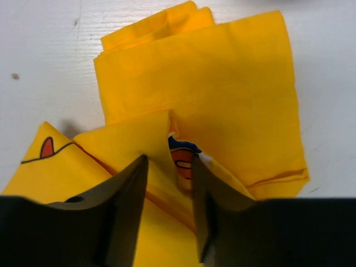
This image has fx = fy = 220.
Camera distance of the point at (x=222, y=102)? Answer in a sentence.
It's about 16.5 centimetres away.
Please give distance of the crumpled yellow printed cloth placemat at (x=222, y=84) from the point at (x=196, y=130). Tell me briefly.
Straight line: 4.0 centimetres.
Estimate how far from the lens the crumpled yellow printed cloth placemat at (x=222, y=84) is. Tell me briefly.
Estimated at 16.1 centimetres.
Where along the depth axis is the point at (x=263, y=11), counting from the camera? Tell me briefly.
16.3 centimetres from the camera.
